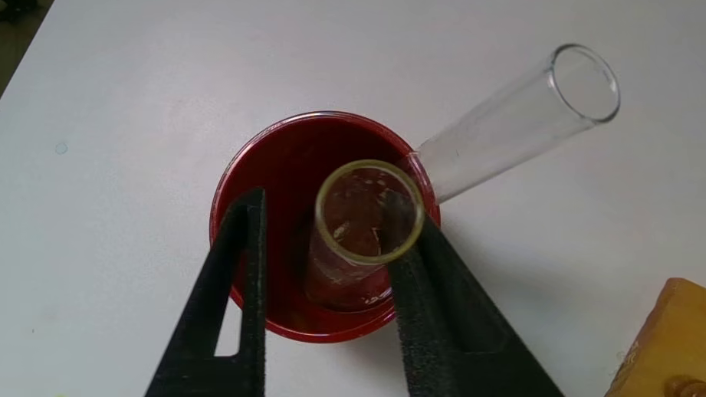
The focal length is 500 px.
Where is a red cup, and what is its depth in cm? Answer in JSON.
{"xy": [284, 162], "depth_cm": 19.7}
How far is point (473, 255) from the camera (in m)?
0.249
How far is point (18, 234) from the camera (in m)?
0.318
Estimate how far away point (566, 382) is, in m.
0.230
